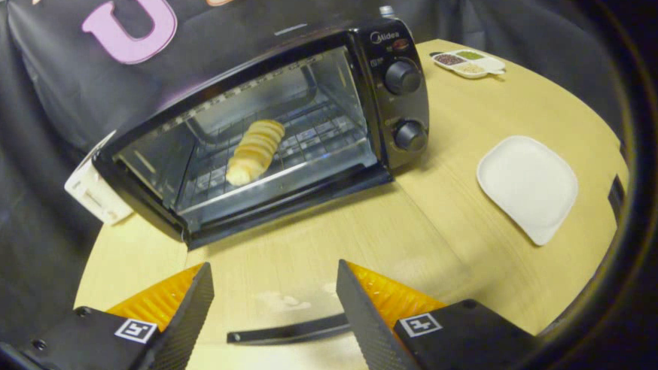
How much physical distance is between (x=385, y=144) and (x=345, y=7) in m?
0.583

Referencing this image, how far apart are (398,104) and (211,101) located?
0.167m

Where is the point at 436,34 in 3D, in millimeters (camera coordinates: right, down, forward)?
(407, -563, 633)

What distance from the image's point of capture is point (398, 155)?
26.2 cm

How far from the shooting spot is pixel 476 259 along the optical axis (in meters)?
0.201

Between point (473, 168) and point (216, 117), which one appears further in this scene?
point (216, 117)

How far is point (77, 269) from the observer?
1.373 feet

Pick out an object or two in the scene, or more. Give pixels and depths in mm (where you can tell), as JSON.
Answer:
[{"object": "white block", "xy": [94, 190], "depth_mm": 321}, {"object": "thin dark curved bar", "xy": [289, 331], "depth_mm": 193}, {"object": "round wooden table", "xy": [451, 254], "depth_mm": 214}, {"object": "black toaster oven", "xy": [351, 169], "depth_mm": 274}, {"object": "empty white square plate", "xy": [528, 186]}, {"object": "small divided dish", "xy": [468, 63], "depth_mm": 452}]

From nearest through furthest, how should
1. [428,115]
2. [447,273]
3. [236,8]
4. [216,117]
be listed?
[447,273] → [428,115] → [216,117] → [236,8]

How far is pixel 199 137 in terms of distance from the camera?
0.375 metres

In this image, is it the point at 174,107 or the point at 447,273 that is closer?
the point at 174,107

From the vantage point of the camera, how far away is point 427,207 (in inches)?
10.31

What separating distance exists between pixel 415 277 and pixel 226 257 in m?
0.216

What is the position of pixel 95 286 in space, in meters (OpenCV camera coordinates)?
(-0.424, 0.242, 0.270)

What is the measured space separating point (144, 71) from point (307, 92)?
1.774 feet

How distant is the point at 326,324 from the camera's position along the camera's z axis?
192mm

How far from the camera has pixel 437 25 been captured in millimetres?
607

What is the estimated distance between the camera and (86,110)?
0.490 metres
